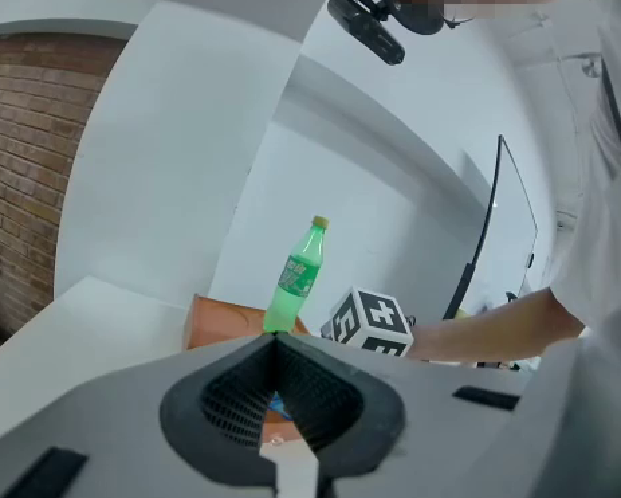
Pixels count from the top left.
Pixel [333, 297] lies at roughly 84.0cm from the camera.
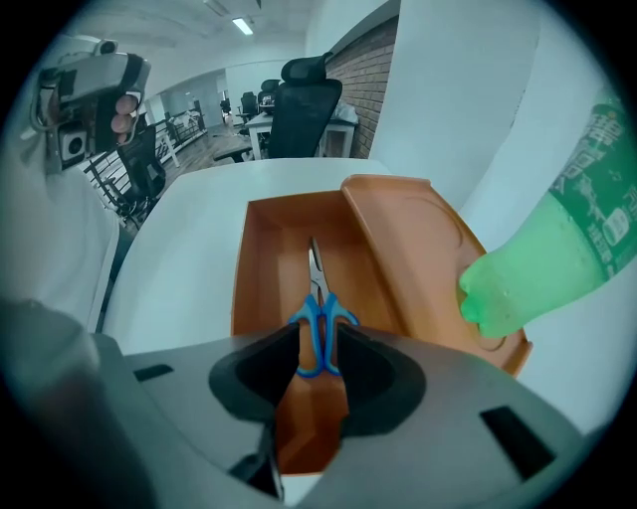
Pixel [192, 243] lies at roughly 19.4cm from the camera.
